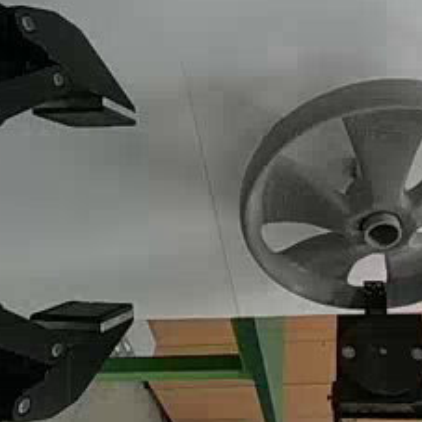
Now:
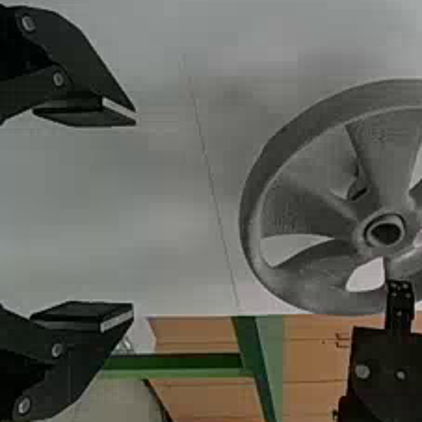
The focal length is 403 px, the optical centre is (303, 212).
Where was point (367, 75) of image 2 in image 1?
[366, 75]
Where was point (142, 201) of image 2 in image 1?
[141, 202]
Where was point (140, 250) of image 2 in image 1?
[140, 251]
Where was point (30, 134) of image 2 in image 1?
[30, 135]
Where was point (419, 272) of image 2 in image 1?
out of view
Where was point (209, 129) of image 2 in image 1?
[208, 130]
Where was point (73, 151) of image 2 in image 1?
[73, 152]
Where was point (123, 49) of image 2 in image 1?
[123, 50]
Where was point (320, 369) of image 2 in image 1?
[320, 370]
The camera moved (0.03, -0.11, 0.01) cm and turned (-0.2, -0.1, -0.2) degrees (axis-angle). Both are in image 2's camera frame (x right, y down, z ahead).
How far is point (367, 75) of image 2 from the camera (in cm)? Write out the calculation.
In image 1: (366, 75)
Lens distortion: small
Without the rotation = (366, 75) rotated by (0.2, 0.1, 0.2) degrees = (367, 74)
Shift in y = 74 - 75 = -1 px, too small to triangulate
Estimated depth: about 41.4 cm
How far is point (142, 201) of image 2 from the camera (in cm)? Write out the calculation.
In image 1: (141, 202)
Lens distortion: small
Without the rotation = (141, 202) rotated by (0.2, 0.1, 0.2) degrees = (142, 200)
Shift in y = 200 - 201 = -1 px, too small to triangulate
Estimated depth: about 52.0 cm
